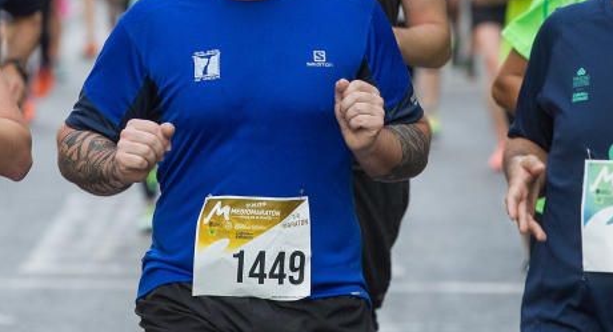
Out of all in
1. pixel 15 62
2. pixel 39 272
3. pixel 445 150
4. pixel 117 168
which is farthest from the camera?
pixel 445 150

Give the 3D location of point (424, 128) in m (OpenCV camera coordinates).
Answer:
(0.26, -0.08, 10.09)

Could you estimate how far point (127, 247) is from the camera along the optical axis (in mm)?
22930

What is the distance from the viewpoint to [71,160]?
31.3 feet

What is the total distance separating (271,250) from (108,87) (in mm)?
505

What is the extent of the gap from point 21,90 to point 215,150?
17.9ft

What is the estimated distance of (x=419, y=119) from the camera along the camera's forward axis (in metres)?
10.1

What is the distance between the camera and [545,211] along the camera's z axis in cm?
982

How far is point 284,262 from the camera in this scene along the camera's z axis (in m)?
9.64

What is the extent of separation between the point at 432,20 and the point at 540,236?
3.44m

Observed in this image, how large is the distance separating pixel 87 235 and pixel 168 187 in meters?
13.9

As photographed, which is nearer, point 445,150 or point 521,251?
point 521,251

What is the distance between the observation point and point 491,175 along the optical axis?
28.4 metres

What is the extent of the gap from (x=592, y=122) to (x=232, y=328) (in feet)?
2.80

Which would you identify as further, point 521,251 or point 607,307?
point 521,251

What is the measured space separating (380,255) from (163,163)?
286 cm

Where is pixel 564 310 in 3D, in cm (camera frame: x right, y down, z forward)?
(54, 30, 966)

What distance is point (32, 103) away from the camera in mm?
34838

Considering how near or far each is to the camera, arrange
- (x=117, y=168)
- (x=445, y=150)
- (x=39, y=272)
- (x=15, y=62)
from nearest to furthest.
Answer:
(x=117, y=168), (x=15, y=62), (x=39, y=272), (x=445, y=150)

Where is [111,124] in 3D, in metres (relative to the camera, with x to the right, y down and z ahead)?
(-0.41, -0.09, 9.70)

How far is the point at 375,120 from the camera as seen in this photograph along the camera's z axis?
30.2 ft

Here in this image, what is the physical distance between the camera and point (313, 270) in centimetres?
968
